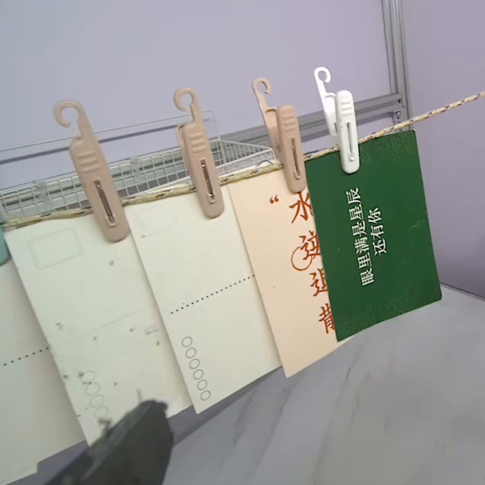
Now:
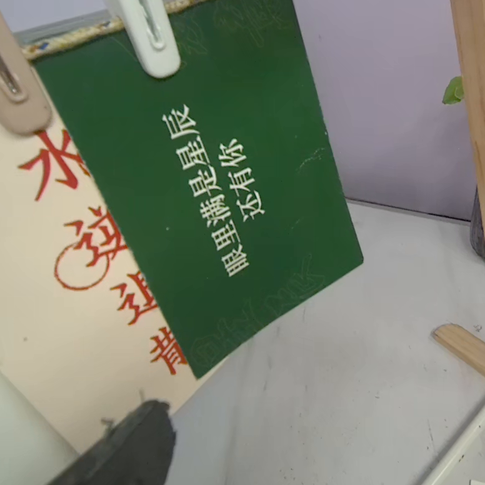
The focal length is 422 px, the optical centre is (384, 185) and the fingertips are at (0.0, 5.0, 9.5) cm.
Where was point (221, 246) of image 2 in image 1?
[361, 266]
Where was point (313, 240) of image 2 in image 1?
[411, 276]
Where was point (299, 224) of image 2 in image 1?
[404, 264]
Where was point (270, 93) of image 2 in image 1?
[399, 186]
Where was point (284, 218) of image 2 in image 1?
[396, 258]
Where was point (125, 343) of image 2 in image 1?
[310, 305]
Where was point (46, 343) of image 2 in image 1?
[281, 293]
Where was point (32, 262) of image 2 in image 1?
[284, 251]
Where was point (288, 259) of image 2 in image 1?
[395, 284]
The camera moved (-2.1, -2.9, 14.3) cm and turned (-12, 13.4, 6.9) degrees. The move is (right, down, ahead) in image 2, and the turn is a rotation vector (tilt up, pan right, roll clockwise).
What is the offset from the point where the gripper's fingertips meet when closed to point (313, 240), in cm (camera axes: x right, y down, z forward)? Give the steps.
In image 1: (411, 276)
Lens distortion: small, but non-square pixels can throw off triangulation
Estimated depth ≈ 22.3 cm
Right of the camera ≈ -3.8 cm
Down from the camera ≈ 2.7 cm
From the fingertips = (right, down, depth) - fingertips = (-3.8, 2.7, 22.3) - (0.0, 5.0, 9.5) = (-3.8, -2.3, 12.8) cm
Between the fingers? no
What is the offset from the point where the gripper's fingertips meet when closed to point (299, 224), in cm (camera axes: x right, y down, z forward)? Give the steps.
In image 1: (404, 264)
Lens distortion: small, but non-square pixels can throw off triangulation
Estimated depth ≈ 21.5 cm
Right of the camera = (x - centre x) × depth / focal length = (299 - 384) × 21.5 / 422 = -4.3 cm
Down from the camera = (y - centre y) × depth / focal length = (224 - 185) × 21.5 / 422 = 2.0 cm
From the fingertips = (right, down, depth) - fingertips = (-4.3, 2.0, 21.5) - (0.0, 5.0, 9.5) = (-4.3, -3.0, 12.0) cm
Between the fingers? no
